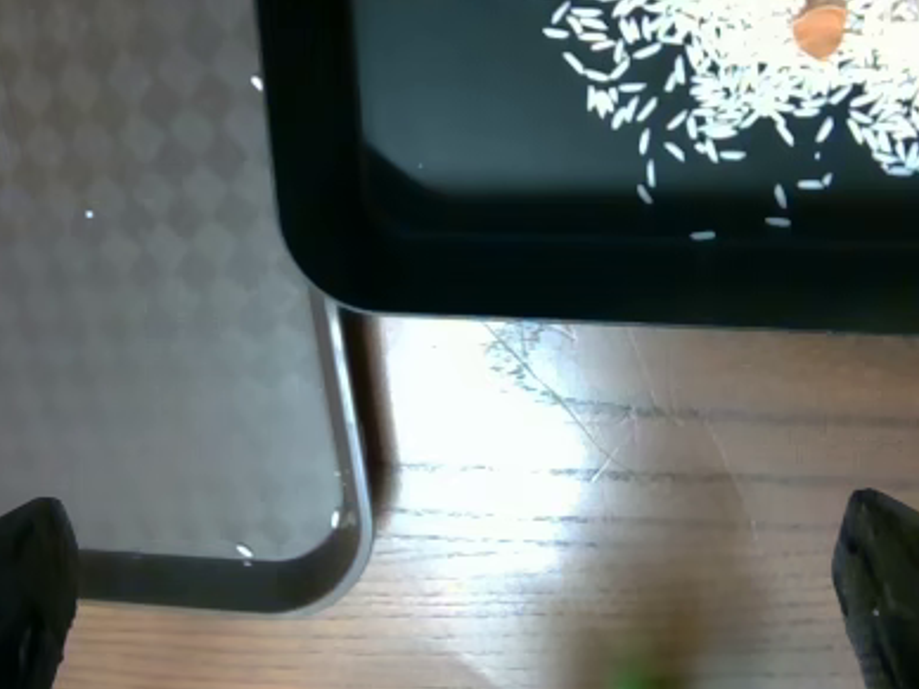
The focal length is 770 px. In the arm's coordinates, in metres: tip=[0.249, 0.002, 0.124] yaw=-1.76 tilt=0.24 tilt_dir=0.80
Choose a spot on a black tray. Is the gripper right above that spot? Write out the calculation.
Black tray: pixel (460, 211)
Going straight down, the gripper lands at: (530, 287)
Gap right in the image ≈ -0.022 m
Gap up in the image ≈ 0.015 m
Image right, in the arm's axes = (cos(yaw), sin(yaw)) = (cos(-1.76), sin(-1.76)) = (-0.188, -0.982)
Image up, in the arm's axes = (-sin(yaw), cos(yaw)) = (0.982, -0.188)
Move = gap right · image right + gap up · image up = -0.022 · (-0.188, -0.982) + 0.015 · (0.982, -0.188) = (0.019, 0.019) m
Target = tip + move = (0.249, 0.002) + (0.019, 0.019) = (0.268, 0.021) m
Length of the move = √(0.019² + 0.019²) = 0.027 m
Lined up (within 0.02 m)? 0.027 ≥ 0.02, so no
